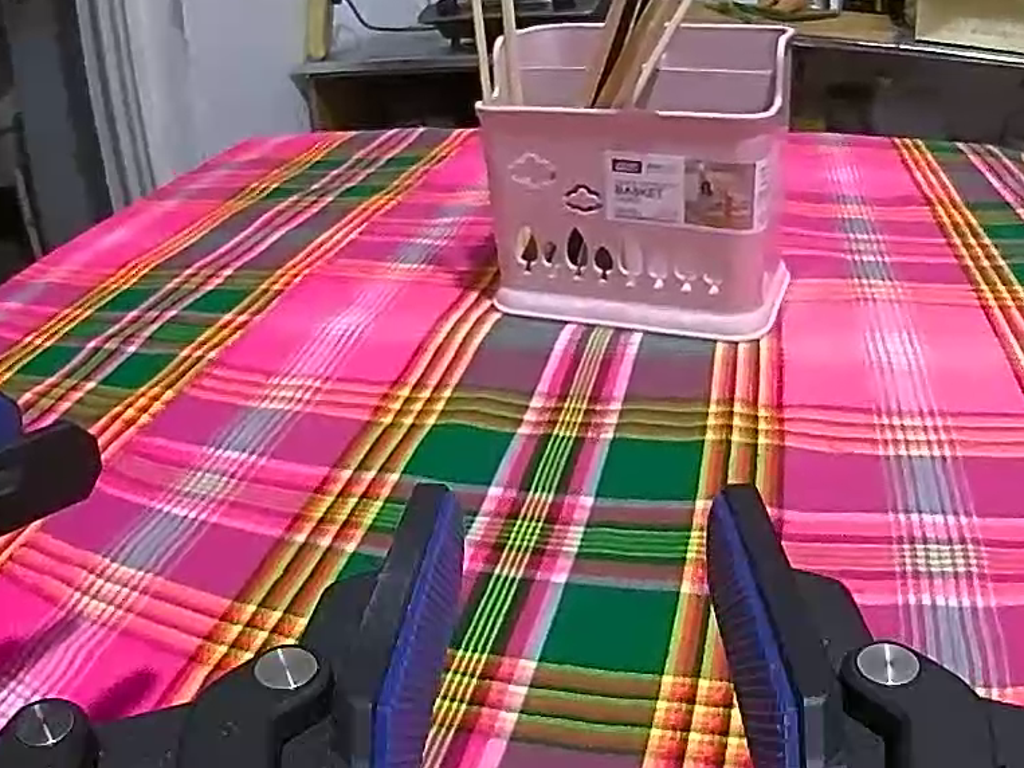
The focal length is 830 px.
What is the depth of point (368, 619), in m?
0.09
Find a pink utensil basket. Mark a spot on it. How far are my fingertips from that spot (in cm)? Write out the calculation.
Where the fingertips would meet: at (584, 530), depth ~ 12.9 cm
Pink utensil basket: at (624, 216), depth ~ 38.3 cm
Ahead = object depth - fingertip depth = 38.3 - 12.9 = 25.4 cm
Right of the fingertips ~ 2.1 cm
Down from the fingertips ~ -7.6 cm
Distance = sqrt(ahead**2 + right**2 + down**2) = sqrt(25.4**2 + 2.1**2 + (-7.6)**2) = 26.6 cm
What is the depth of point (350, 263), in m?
0.50
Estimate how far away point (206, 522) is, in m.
0.28
